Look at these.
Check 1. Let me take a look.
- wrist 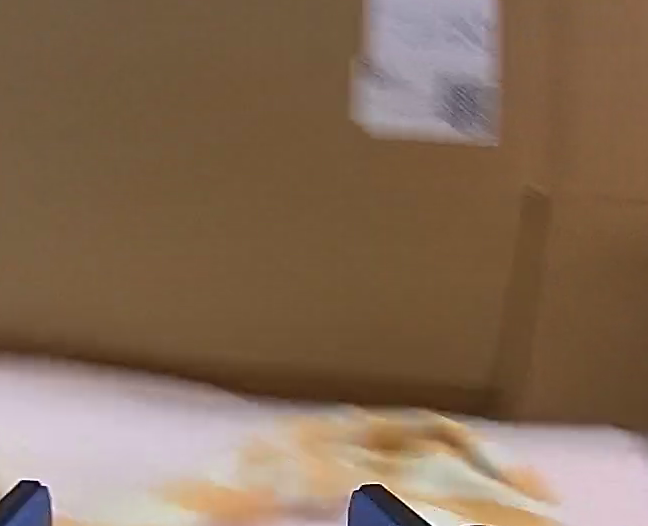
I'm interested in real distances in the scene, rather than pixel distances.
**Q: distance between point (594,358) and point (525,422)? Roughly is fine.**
about 61 mm

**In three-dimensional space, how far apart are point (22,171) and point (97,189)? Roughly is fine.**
about 52 mm

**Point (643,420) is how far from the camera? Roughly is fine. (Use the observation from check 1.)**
about 465 mm

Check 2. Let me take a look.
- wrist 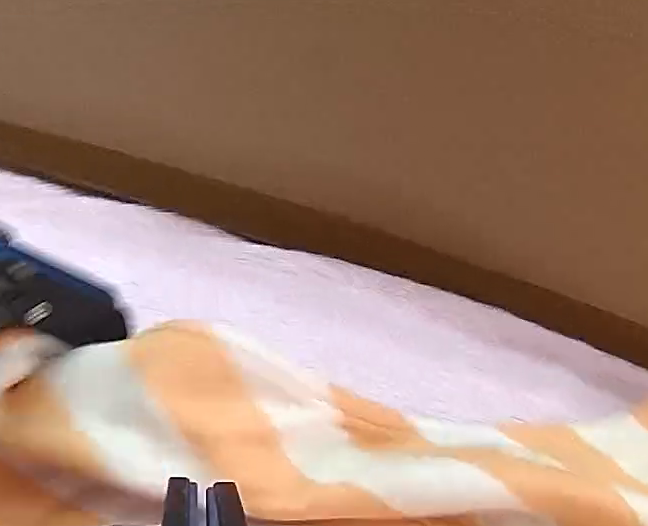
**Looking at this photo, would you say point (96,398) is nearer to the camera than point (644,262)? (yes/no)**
yes

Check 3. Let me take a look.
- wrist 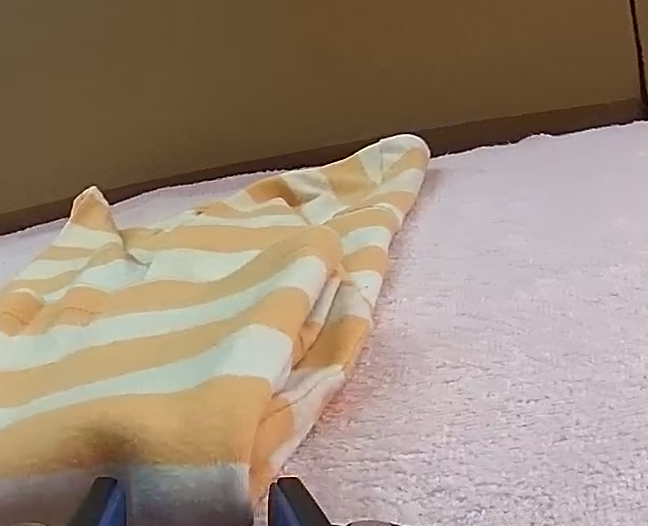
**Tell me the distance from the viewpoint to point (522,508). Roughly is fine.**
about 148 mm

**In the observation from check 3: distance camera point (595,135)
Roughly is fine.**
about 483 mm

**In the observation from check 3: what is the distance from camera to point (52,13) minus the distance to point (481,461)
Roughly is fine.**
about 347 mm

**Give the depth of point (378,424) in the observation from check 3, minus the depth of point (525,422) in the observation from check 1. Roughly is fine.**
-276 mm

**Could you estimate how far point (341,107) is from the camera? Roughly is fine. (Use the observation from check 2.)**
about 322 mm

